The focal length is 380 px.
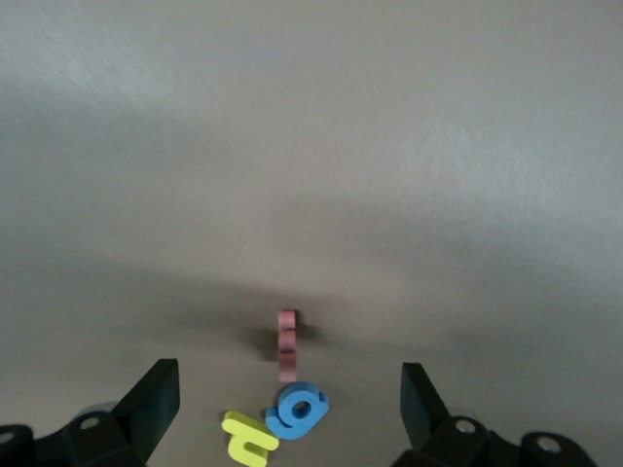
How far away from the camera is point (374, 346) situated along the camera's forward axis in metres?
0.21

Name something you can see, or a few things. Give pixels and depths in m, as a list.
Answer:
- blue rounded a-like letter (296,410): 0.211 m
- pink-red letter (287,342): 0.185 m

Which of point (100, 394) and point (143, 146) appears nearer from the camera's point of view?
point (143, 146)

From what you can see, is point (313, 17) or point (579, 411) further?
point (579, 411)

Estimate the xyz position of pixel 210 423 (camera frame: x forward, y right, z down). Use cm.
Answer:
(21.1, -5.8, 10.5)

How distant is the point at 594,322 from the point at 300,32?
0.22m

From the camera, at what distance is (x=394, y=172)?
7.42 inches

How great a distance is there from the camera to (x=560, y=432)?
0.23 m

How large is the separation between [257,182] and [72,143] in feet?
0.29

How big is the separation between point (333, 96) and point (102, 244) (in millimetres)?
134

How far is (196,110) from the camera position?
0.577 feet

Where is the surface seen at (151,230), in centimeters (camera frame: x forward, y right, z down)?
(18.6, -8.1, -0.4)

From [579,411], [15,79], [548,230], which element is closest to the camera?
[15,79]

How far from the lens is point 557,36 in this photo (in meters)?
0.18

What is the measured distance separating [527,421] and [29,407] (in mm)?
283

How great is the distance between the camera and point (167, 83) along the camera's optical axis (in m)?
0.17

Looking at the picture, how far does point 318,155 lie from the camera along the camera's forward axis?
0.604 feet

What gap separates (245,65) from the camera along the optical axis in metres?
0.17
